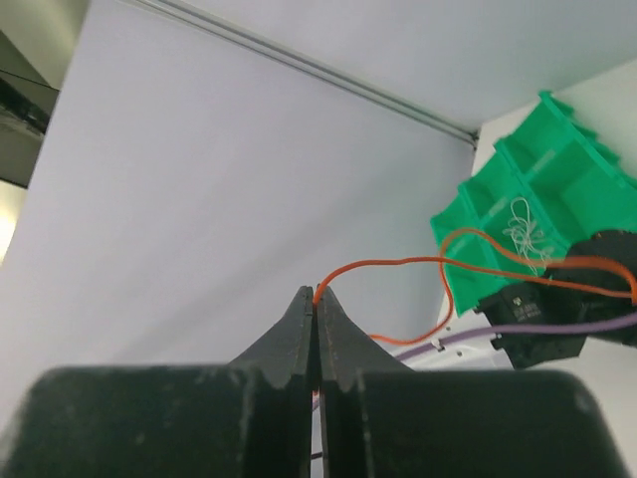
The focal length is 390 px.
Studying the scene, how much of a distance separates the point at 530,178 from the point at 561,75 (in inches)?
9.05

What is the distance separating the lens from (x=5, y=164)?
261.5cm

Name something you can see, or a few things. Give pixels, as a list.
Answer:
- thin orange wire [398,263]

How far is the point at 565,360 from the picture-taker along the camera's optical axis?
24.25 inches

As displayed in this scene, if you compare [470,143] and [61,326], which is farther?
[470,143]

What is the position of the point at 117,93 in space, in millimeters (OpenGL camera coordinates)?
(-420, 315, -802)

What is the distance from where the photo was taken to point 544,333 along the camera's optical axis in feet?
1.240

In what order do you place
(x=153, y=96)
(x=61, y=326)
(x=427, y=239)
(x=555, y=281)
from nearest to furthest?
(x=555, y=281), (x=61, y=326), (x=153, y=96), (x=427, y=239)

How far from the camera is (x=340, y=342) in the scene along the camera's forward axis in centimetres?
8.9

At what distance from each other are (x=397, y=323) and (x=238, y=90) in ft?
2.234

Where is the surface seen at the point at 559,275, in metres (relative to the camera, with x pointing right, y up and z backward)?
(0.254, -0.033, -0.408)

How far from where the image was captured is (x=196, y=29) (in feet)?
2.779

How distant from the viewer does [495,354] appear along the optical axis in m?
0.401

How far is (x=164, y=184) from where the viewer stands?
823mm

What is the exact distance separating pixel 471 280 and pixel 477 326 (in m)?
0.454

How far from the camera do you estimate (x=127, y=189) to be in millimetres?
802

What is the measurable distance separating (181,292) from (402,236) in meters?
0.550

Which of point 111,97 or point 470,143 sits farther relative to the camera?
point 470,143
